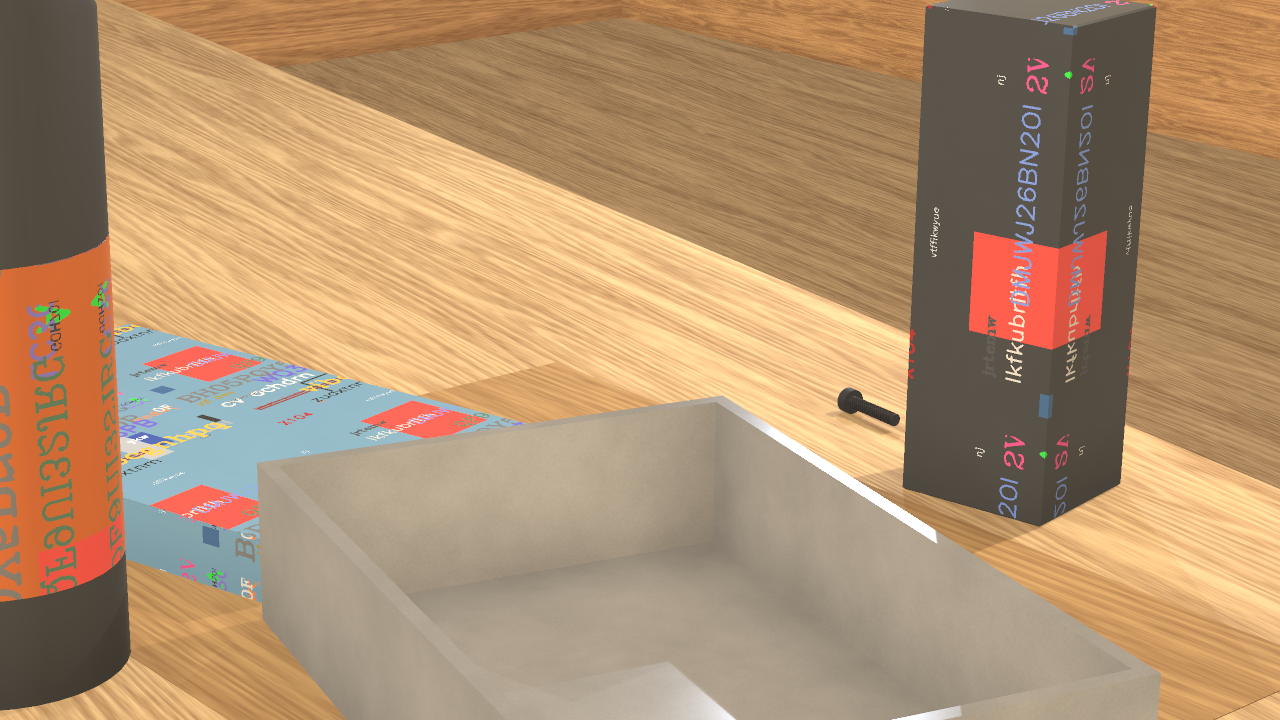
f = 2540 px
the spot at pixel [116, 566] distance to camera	0.887 m
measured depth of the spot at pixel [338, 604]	0.854 m
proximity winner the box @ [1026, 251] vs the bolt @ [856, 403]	The box
